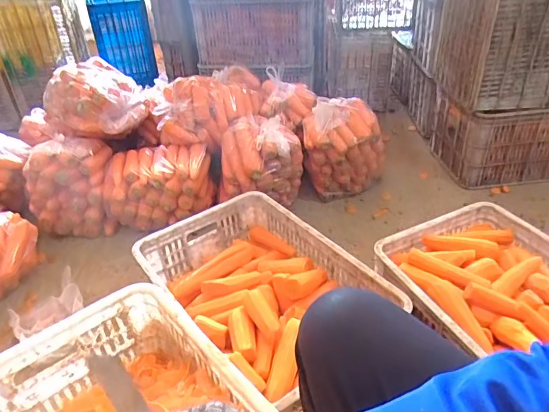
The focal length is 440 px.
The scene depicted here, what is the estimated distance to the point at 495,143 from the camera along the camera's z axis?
1487 mm

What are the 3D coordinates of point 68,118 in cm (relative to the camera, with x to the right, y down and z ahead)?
(-69.2, -29.4, 148.9)

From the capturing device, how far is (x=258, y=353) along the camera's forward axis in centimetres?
80.5

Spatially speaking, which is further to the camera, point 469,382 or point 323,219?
point 323,219

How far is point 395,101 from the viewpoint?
88.77 inches

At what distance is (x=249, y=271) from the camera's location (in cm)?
103.4

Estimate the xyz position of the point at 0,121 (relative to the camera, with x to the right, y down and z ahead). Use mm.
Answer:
(-1422, -439, 2304)

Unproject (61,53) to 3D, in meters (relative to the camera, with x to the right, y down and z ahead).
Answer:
(-1.109, -0.793, 2.308)

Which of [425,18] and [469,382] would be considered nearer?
[469,382]

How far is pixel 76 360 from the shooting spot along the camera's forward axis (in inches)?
30.89

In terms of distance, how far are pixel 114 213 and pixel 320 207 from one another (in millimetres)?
705

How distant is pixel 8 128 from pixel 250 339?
213.8cm

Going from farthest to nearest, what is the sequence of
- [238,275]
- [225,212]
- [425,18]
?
[425,18] > [225,212] > [238,275]

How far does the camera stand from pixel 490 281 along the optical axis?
2.769 ft

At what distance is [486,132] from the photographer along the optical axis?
1447mm

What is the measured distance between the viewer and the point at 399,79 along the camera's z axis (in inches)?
93.29

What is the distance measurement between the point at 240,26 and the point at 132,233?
1124mm

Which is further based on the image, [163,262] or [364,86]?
[364,86]

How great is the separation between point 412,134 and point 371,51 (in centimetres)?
53.7

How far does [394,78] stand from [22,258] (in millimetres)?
2000

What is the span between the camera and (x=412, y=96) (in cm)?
227.3

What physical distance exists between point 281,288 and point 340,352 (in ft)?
1.508

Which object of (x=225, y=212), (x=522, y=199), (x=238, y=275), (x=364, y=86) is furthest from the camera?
(x=364, y=86)
